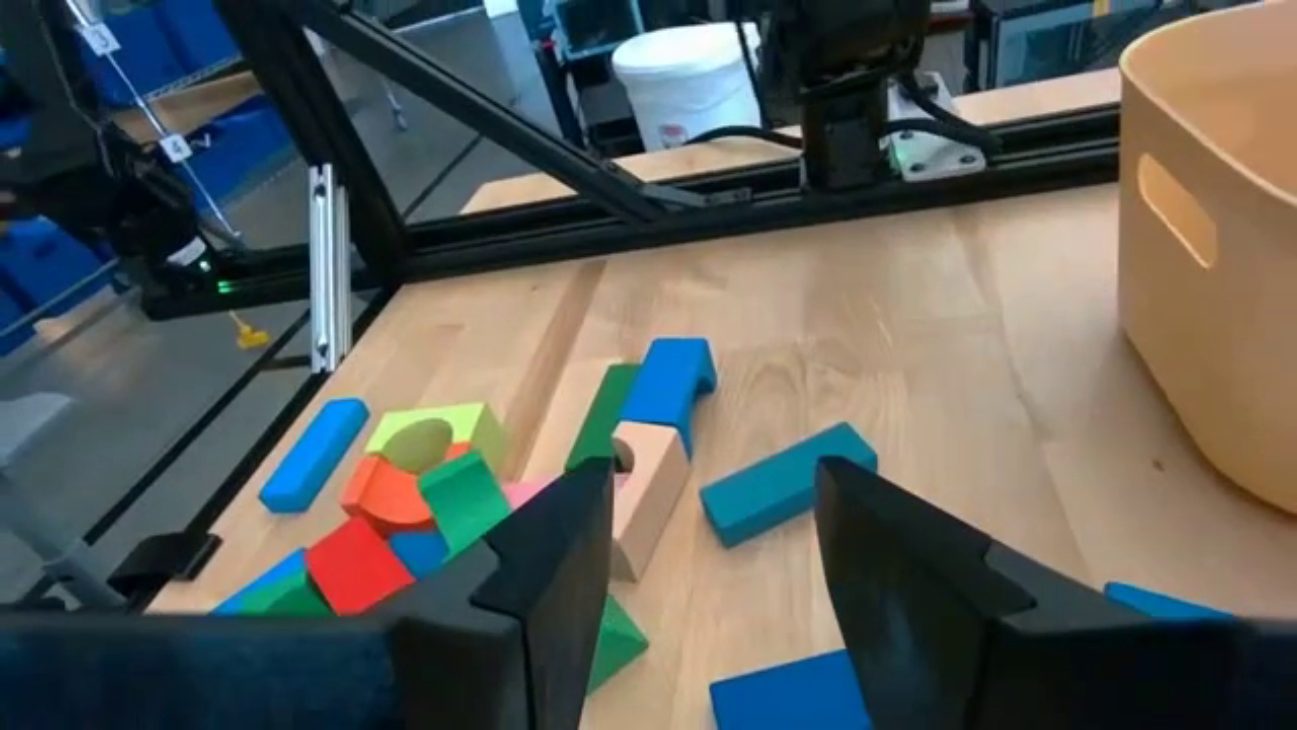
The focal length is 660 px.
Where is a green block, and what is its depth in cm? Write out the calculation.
Position in the image: (461, 493)
Edge pixels: (435, 517), (496, 486)
Apparent span = sqrt((496 - 435)^2 + (517 - 486)^2) = 68 px
True span: about 2.8 cm
Depth = focal length * true span / apparent span = 660 * 2.8 / 68 = 27.2 cm
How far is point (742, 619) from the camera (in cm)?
24.3
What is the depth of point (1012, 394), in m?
0.292
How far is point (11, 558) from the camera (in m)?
1.865
